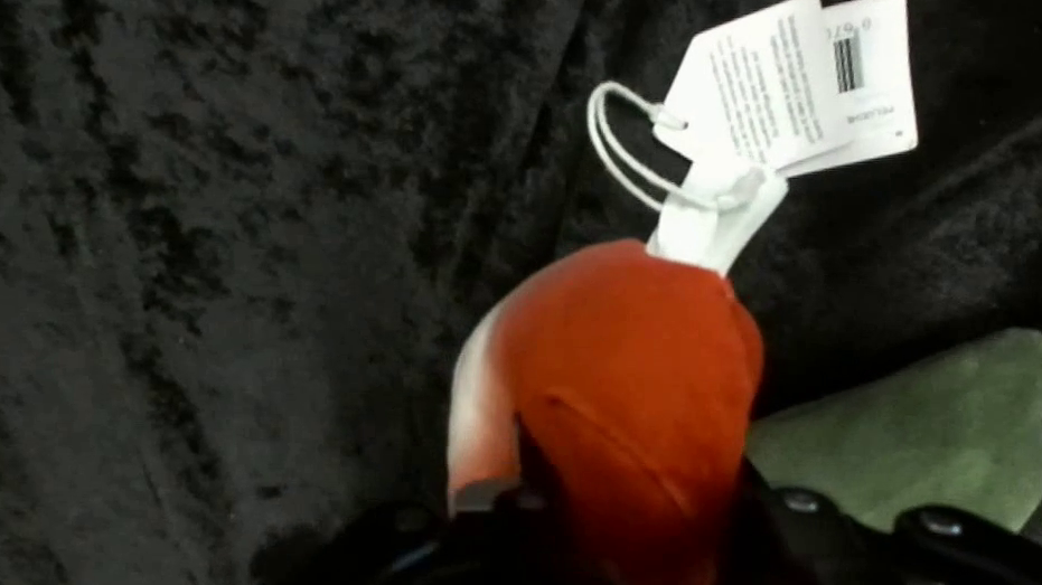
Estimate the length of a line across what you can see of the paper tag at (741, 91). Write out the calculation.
Physical size ≈ 3.5 cm
Opposite edges: (665, 108), (834, 71)
Size in pixels = √((834 - 665)² + (108 - 71)²) = 173 px
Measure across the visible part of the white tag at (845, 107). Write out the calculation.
Physical size ≈ 3.3 cm
Opposite edges: (836, 4), (850, 164)
Size in pixels = √((850 - 836)² + (164 - 4)²) = 161 px
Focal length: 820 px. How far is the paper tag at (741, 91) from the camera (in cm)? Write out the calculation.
Depth = focal length · physical size / size in pixels = 820 · 3.5 / 173 = 16.6 cm
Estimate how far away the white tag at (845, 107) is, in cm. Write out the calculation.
Depth = focal length · physical size / size in pixels = 820 · 3.3 / 161 = 16.8 cm
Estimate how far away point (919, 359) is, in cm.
19.1
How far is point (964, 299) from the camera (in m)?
0.186
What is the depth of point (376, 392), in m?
0.204
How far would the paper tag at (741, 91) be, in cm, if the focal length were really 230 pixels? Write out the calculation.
Depth = focal length · physical size / size in pixels = 230 · 3.5 / 173 = 4.7 cm
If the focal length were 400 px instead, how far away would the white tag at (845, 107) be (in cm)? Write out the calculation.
Depth = focal length · physical size / size in pixels = 400 · 3.3 / 161 = 8.2 cm
